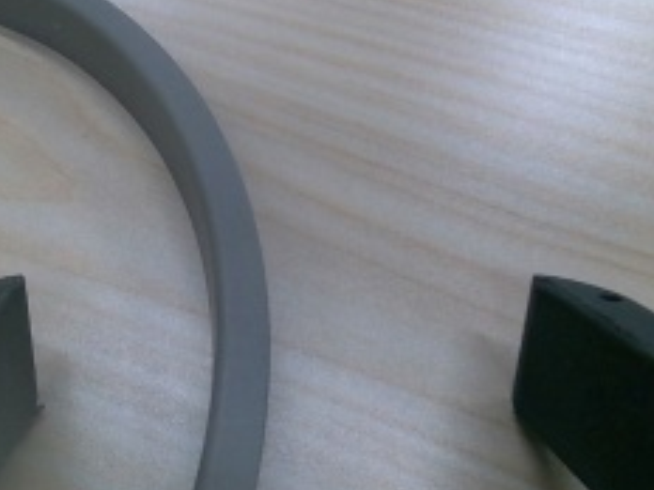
the spot at pixel 494,356 z distance from camera ... 111mm
the spot at pixel 638,406 z distance from camera ... 72mm
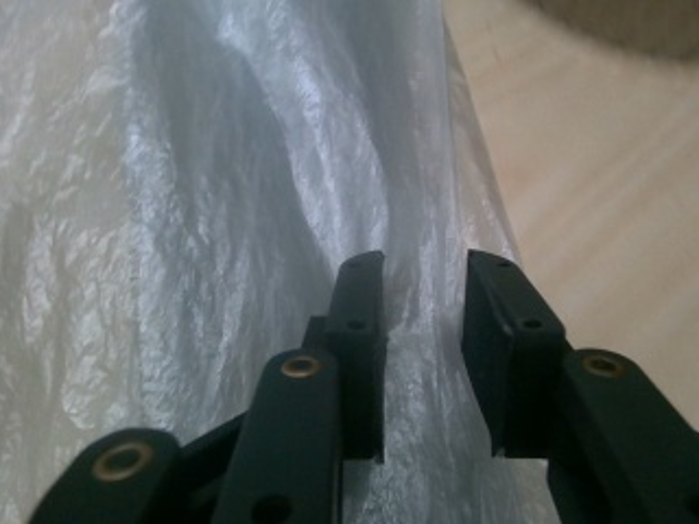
the bag at 191,164 z distance from camera ... 119mm
the spot at pixel 103,374 z distance from camera ... 96mm
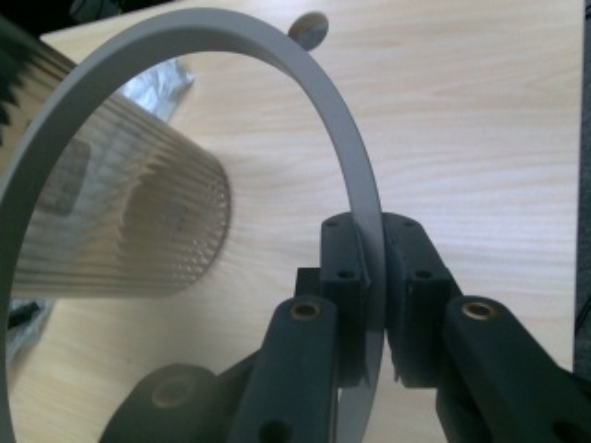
the ribbed bin at 117,213 z distance from camera ... 313mm
the spot at pixel 543,322 z distance from camera ... 256mm
